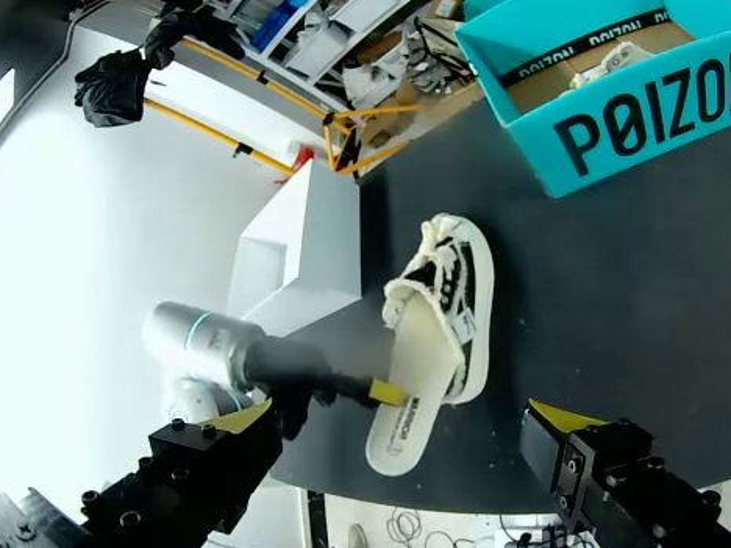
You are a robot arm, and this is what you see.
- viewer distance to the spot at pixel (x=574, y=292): 1.1 ft.
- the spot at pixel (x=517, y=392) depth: 1.1 ft.
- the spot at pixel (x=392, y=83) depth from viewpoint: 7.1 ft.
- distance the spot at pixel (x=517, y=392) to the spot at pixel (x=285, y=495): 5.6 ft.
